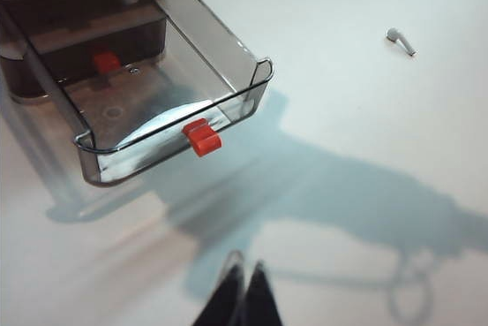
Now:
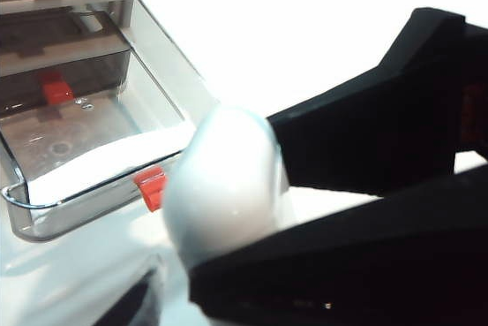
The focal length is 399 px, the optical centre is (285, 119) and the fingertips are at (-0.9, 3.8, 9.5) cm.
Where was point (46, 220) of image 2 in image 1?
[110, 166]
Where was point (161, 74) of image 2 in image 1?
[196, 39]
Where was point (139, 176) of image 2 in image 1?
[186, 126]
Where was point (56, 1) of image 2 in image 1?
out of view
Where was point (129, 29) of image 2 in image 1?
out of view
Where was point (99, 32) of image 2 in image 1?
[135, 4]
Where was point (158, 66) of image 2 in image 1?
[193, 31]
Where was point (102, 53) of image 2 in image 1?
[141, 23]
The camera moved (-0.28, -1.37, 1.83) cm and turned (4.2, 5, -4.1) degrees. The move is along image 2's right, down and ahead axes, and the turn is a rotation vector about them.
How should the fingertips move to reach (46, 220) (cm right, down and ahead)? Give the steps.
Same point in image 1: (110, 166)
Lens distortion: small
With the camera's turn undone = (110, 166) rotated by (-4.2, -5, 4.1) degrees = (60, 184)
Shift in y = 184 − 220 = -36 px
Pixels from centre = 184 − 119 = 65 px
Depth = (focal length × move down − pixels from centre × move ahead) ÷ shift = (399 × (-1.37) − 65 × 1.83) ÷ (-36) = (-546.63 − 118.95) ÷ (-36) = -665.58 ÷ (-36) = 18.5 cm
Right of the camera = (x − centre x) × depth ÷ focal length = (46 − 285) × 18.5 ÷ 399 = -11.1 cm
Down from the camera = (y − centre y) × depth ÷ focal length = (220 − 119) × 18.5 ÷ 399 = 4.7 cm
Offset = (right, down, depth) − fingertips = (-11.1, 4.7, 18.5) − (-0.9, 3.8, 9.5) = (-10.2, 0.9, 9.0) cm
Is that point where the fingertips would close? no
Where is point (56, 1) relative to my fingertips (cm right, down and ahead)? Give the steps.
Same point in image 1: out of view, so can't triangulate
Depth ≈ 24.4 cm
Right of the camera ≈ -13.9 cm
Down from the camera ≈ -7.1 cm
Offset = (right, down, depth) − fingertips = (-13.9, -7.1, 24.4) − (-0.9, 3.8, 9.5) = (-13.0, -10.9, 14.9) cm
Is that point where the fingertips would close? no
